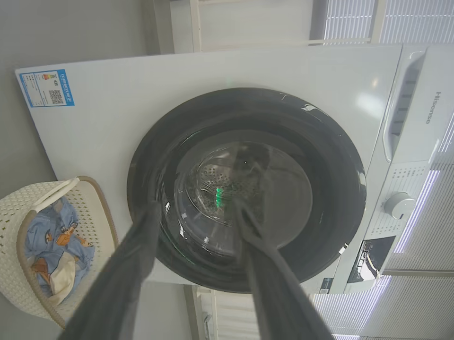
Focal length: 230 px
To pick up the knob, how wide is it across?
52 mm
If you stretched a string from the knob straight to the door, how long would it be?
227 mm
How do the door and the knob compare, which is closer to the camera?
the door
